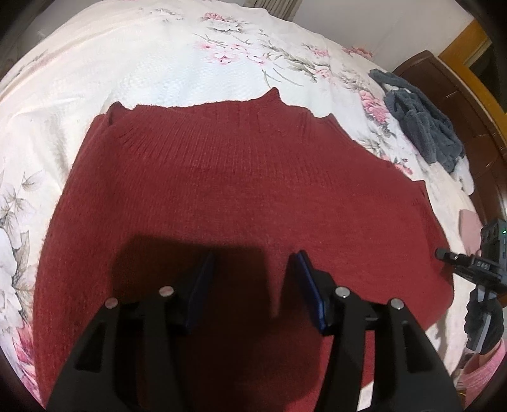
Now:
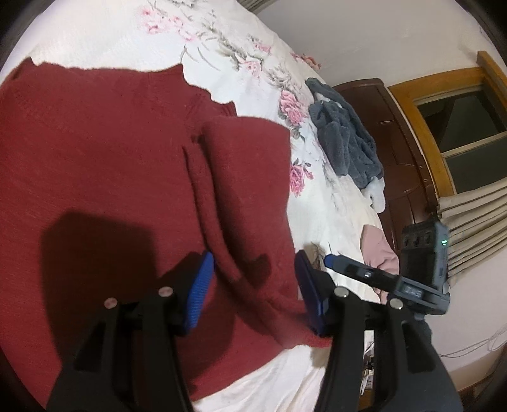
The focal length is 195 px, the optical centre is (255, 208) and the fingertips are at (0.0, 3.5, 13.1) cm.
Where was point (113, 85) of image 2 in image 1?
[226, 117]
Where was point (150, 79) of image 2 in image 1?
[256, 107]
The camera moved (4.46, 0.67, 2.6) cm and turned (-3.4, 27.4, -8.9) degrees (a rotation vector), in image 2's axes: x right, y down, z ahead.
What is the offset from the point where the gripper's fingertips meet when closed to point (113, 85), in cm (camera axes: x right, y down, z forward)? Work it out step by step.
In image 1: (226, 117)
Lens distortion: too large to triangulate
Depth by eye ~ 12.7 cm
Right of the camera ~ -14.3 cm
Down from the camera ~ -12.5 cm
Offset = (right, down, depth) - fingertips = (-14.3, -12.5, 12.7) - (0.0, 3.5, 13.1) = (-14.3, -16.0, -0.4) cm
Between the fingers? no
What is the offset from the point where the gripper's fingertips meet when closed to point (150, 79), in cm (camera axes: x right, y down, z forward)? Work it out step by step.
In image 1: (256, 107)
Lens distortion: too large to triangulate
Depth by eye ~ 16.4 cm
Right of the camera ~ -12.2 cm
Down from the camera ~ -15.0 cm
Offset = (right, down, depth) - fingertips = (-12.2, -15.0, 16.4) - (0.0, 3.5, 13.1) = (-12.2, -18.5, 3.3) cm
Between the fingers? no
